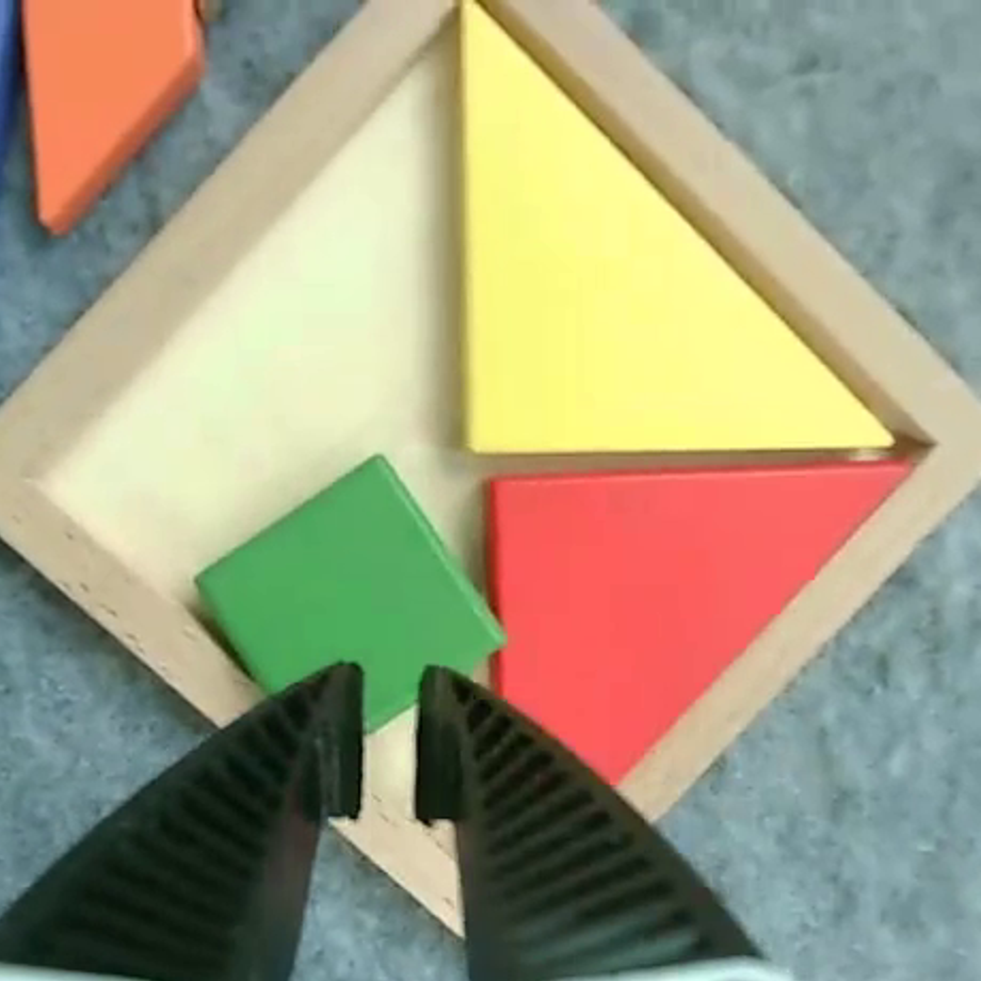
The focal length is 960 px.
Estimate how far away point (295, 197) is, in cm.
14.8
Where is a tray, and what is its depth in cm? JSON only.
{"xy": [768, 244], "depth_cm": 15.1}
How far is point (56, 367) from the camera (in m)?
0.145
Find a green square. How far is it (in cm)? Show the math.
Position in the image: (346, 587)
Edges: (252, 677), (445, 547)
Size in pixels = sqrt((445 - 252)^2 + (677 - 547)^2) = 233 px
Actual size ≈ 3.6 cm
Depth = focal length * actual size / size in pixels = 960 * 3.6 / 233 = 14.8 cm
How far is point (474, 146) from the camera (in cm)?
14.7
